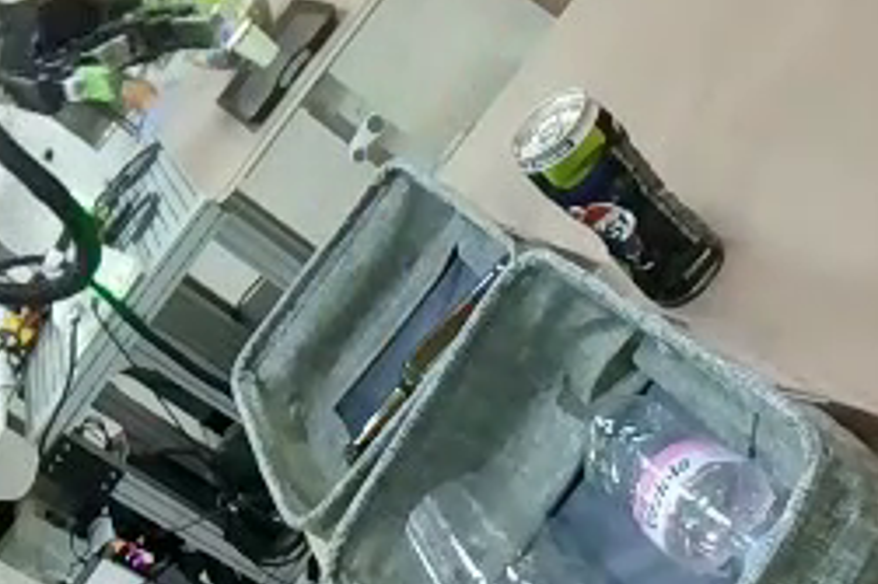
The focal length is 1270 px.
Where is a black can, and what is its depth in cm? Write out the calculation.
Pixel: (571, 148)
Opposite edges: (535, 111), (708, 284)
Size in pixels = sqrt((708 - 535)**2 + (284 - 111)**2) = 245 px
Actual size ~ 14.2 cm
Depth = focal length * actual size / size in pixels = 1270 * 14.2 / 245 = 73.6 cm
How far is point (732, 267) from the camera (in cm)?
71.0
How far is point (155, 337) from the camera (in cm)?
233.7
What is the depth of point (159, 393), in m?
2.529
